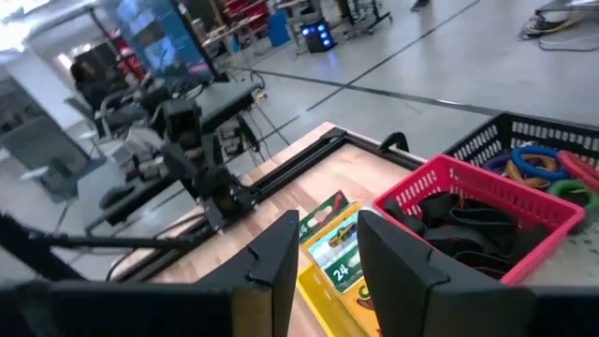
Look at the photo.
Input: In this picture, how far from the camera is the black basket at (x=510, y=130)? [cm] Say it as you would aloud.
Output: thirty-nine centimetres
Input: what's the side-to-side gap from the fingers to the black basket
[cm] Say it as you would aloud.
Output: right by twenty-six centimetres
